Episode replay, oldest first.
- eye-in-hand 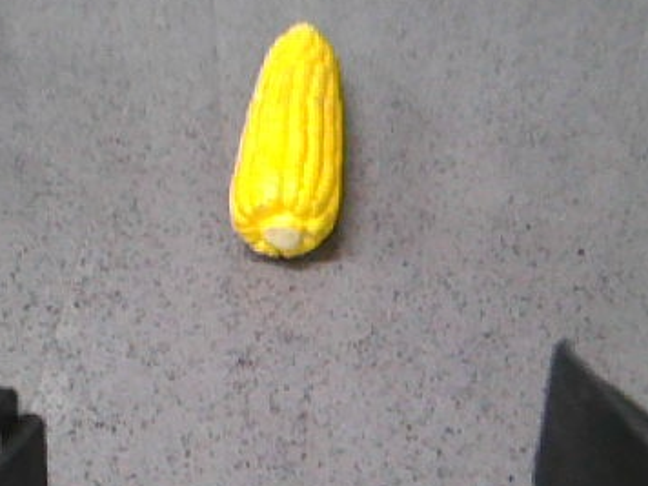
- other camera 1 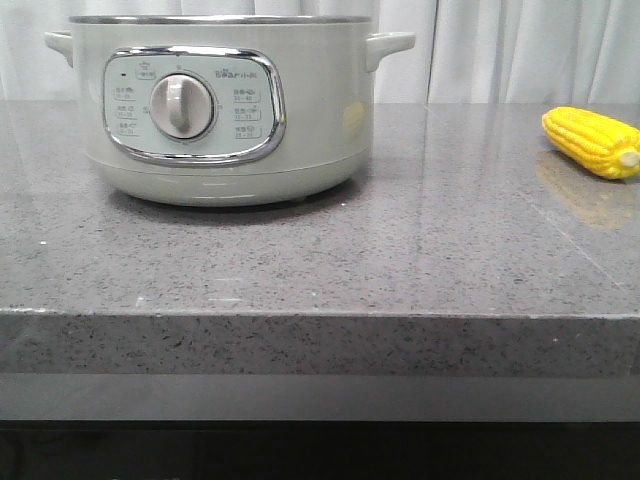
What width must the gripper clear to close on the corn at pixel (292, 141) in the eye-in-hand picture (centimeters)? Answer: roughly 5.1 centimeters
